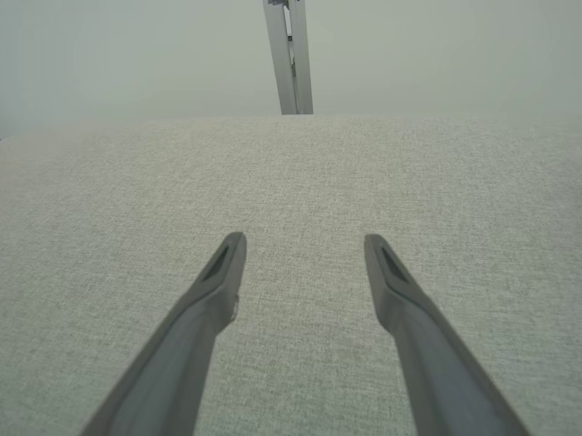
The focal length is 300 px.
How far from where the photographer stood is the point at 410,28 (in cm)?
54.8

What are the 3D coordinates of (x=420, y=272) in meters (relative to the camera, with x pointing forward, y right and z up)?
(0.179, 0.078, -0.033)

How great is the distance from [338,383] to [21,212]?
1.087 feet

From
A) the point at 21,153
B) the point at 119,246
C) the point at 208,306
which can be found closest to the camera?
the point at 208,306

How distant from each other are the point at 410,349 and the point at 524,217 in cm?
18.7

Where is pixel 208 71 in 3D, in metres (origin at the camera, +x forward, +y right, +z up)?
(0.677, -0.187, 0.334)

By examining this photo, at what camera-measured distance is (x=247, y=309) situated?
17.6cm

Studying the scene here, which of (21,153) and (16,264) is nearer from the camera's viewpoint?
(16,264)

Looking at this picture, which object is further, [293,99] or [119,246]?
[293,99]

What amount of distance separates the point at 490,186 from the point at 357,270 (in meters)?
0.134

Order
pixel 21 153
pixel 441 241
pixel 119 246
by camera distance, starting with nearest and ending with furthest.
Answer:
pixel 441 241, pixel 119 246, pixel 21 153

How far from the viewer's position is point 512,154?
25.9 cm

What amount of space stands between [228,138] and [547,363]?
0.332 m

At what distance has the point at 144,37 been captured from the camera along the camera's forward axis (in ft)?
2.144

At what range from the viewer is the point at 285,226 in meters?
0.220

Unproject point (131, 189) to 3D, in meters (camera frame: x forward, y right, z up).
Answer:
(0.286, -0.153, 0.028)

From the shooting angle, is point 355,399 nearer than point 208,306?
No

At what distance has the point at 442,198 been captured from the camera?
223mm

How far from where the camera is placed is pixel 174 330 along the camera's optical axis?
0.227 ft

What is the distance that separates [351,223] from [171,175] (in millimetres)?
186

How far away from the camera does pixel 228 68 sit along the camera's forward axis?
66.5 cm

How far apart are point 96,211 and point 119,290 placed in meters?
0.108

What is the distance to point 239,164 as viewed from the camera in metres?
0.293
